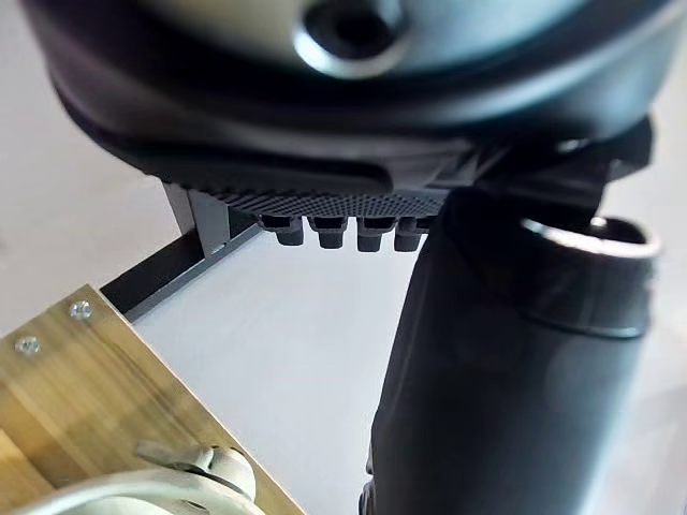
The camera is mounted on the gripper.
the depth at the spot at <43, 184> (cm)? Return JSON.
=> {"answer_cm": 22}
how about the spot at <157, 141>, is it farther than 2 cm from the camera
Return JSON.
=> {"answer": true}
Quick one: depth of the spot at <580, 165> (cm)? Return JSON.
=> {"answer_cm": 5}
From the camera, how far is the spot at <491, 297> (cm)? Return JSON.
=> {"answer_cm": 5}
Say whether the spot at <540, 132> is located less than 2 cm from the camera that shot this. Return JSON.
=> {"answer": false}
